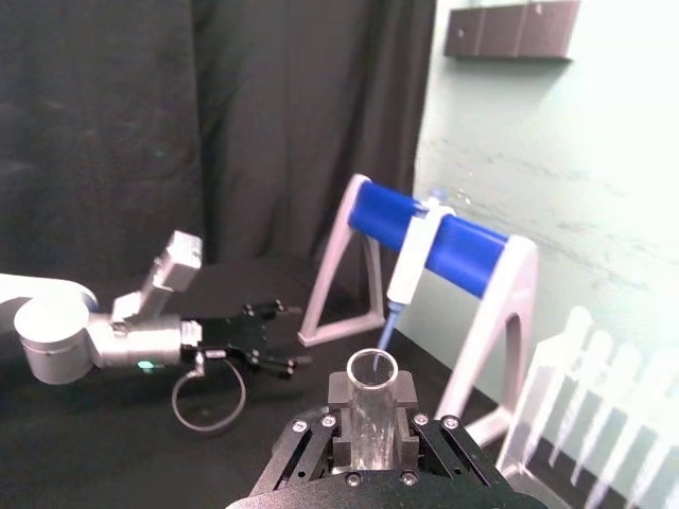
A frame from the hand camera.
The z-distance from the camera to the point at (641, 301) is 27 inches.
From the lens, the point at (623, 226) is about 27 inches away.
From the point at (206, 355) to the point at (623, 226) it is 27 inches.
From where the picture was taken, the point at (418, 390) is about 24 inches away.
The nearer to the camera, of the point at (206, 355) and the point at (446, 282), is the point at (206, 355).
From the point at (446, 282) to the point at (219, 257) it is 21 inches.
The camera is separated from the point at (590, 101) by 28 inches.
Seen from the camera, the point at (219, 257) lies at a depth of 37 inches.
